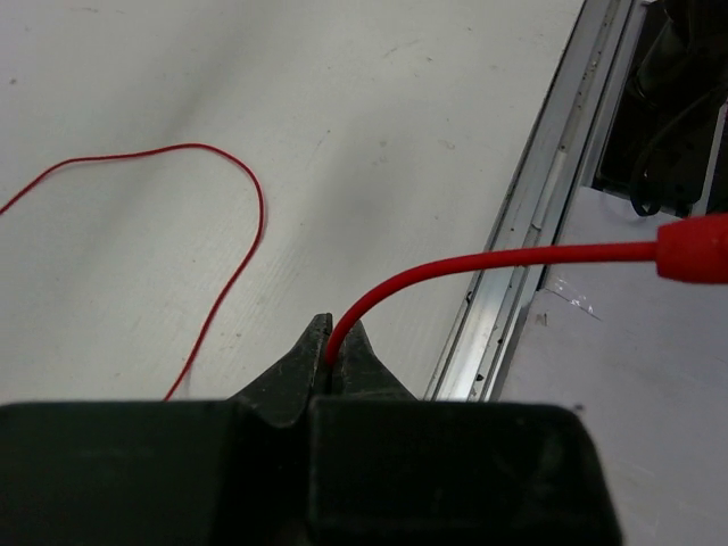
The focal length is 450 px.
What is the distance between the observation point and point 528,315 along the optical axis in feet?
0.99

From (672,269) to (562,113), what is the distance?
36.1 centimetres

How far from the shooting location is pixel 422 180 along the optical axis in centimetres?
35.1

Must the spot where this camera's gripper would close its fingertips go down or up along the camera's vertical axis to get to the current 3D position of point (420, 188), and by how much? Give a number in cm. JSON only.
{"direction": "up", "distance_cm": 8.6}

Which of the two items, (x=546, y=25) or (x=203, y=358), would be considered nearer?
(x=203, y=358)

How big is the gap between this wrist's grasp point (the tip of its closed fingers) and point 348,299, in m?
0.17

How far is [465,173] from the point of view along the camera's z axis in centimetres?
35.0

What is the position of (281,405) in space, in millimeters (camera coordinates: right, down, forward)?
(-13, 22, 76)

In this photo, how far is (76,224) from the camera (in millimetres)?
366

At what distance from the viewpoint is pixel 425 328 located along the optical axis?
0.31 meters

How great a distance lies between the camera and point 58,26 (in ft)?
1.52

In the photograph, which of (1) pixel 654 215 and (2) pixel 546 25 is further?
(2) pixel 546 25

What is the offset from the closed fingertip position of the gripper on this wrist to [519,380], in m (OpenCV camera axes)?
(0.111, 0.050, 0.137)

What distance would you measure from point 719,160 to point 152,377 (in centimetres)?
44.2

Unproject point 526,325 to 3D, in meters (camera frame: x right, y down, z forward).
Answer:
(0.114, 0.033, 0.298)

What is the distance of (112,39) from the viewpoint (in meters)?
0.45

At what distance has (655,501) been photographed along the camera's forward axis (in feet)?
0.83

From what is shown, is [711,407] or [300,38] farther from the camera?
[300,38]

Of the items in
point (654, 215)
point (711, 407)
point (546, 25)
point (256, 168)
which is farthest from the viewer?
point (546, 25)

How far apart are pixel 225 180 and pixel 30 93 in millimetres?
239

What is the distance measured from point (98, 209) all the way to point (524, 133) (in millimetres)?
357

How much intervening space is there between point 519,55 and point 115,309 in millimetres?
397

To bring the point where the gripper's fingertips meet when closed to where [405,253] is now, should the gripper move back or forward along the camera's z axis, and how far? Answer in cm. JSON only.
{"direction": "forward", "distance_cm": 17.9}

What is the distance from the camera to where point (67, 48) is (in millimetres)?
450

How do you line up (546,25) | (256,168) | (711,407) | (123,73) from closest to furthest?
(711,407), (256,168), (546,25), (123,73)

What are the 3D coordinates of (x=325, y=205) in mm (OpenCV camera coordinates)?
(-23, -56, 351)

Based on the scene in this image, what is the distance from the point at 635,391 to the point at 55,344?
15.79 inches
